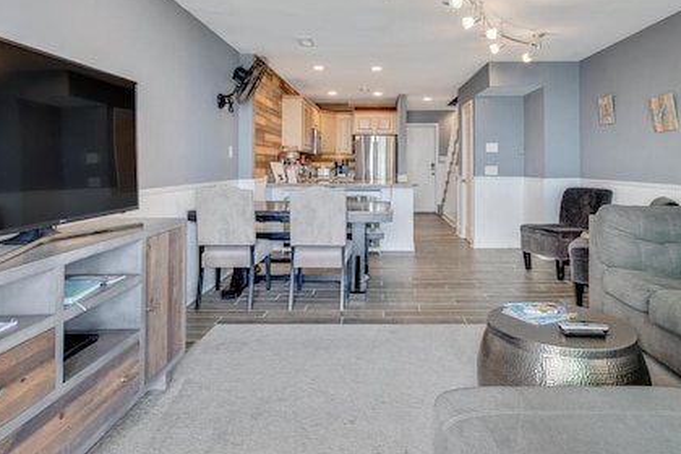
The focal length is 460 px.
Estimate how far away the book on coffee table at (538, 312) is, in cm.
209.0
